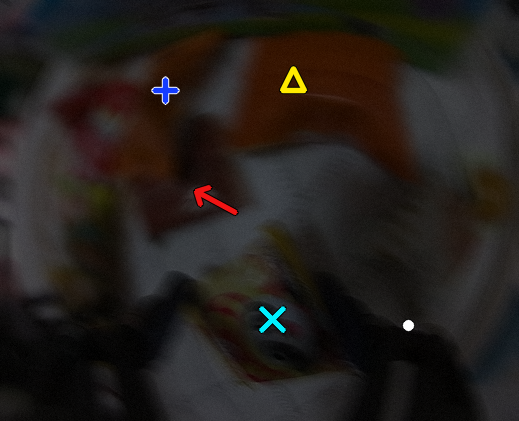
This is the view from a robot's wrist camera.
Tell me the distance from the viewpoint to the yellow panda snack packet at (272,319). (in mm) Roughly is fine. 86
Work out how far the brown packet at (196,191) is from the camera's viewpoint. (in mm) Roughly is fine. 130
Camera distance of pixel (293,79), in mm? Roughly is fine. 99
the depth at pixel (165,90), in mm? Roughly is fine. 127
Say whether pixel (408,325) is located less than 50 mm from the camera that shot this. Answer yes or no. No.
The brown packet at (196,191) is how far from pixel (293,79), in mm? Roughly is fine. 85
